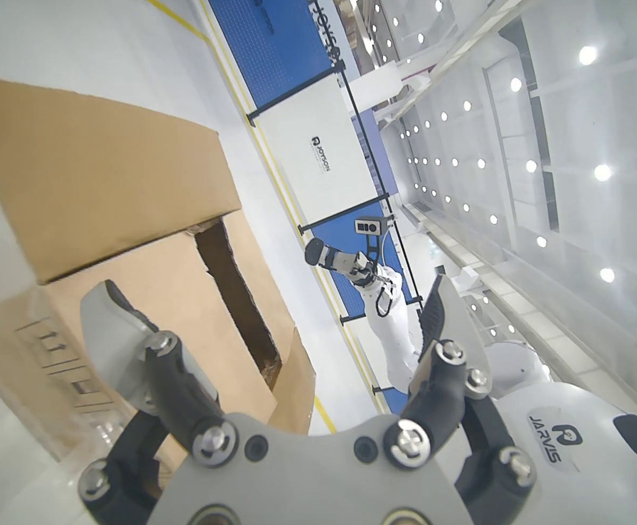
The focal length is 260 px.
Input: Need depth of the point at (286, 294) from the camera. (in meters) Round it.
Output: Approx. 2.35 m
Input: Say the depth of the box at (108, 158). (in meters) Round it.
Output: Approx. 0.19 m
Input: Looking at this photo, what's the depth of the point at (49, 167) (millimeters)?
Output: Approx. 149 mm
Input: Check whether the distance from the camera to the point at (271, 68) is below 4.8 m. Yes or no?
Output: Yes
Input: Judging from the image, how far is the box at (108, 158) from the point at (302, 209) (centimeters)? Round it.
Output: Approx. 296 cm
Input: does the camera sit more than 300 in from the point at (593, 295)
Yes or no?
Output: No
